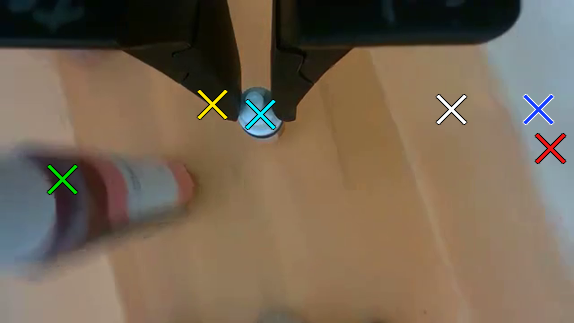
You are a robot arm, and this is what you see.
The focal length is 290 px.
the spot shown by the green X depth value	72 mm
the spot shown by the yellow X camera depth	90 mm
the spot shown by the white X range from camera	148 mm
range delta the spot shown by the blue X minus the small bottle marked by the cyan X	42 mm
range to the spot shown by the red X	144 mm
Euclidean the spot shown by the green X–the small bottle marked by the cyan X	60 mm
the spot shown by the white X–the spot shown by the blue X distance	42 mm
